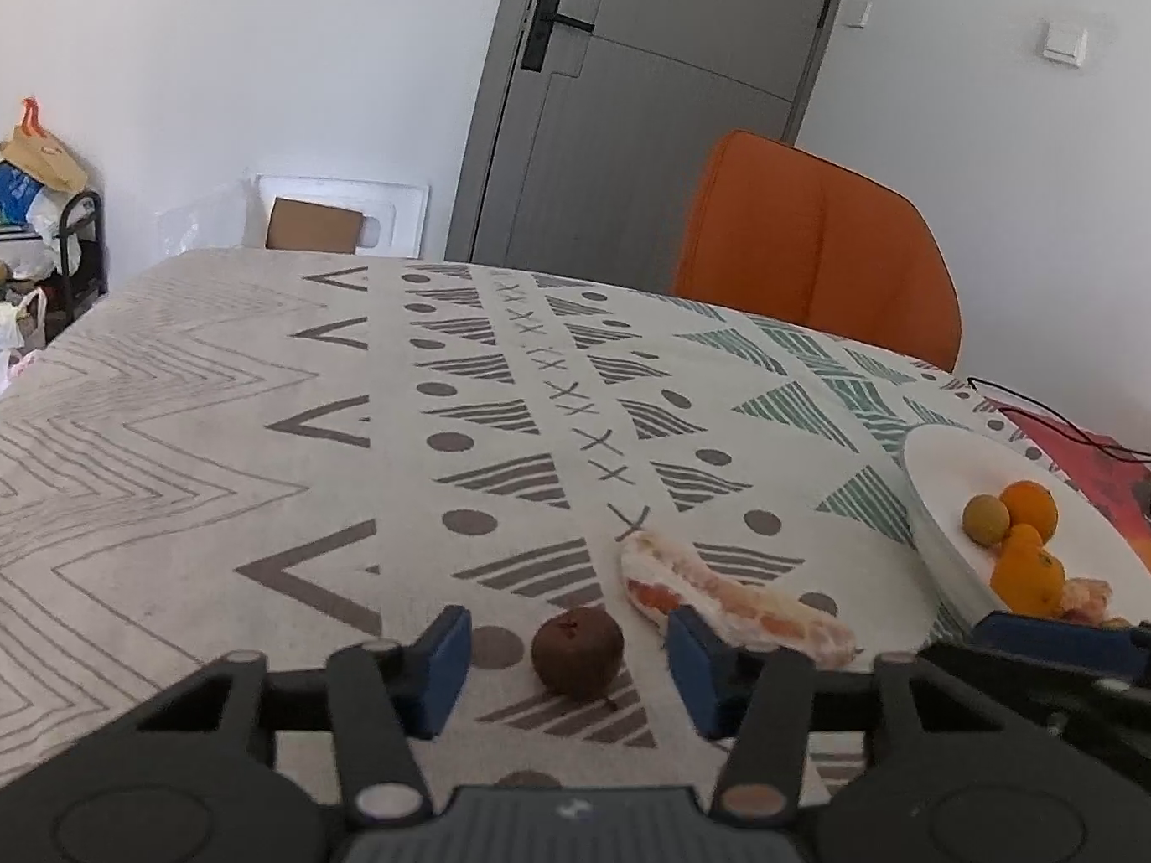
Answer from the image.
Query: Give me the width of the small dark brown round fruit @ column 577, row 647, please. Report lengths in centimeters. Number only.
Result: 2.4
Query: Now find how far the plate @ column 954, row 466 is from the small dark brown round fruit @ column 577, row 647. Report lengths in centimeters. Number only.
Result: 26.0
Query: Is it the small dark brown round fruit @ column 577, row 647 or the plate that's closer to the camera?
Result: small dark brown round fruit
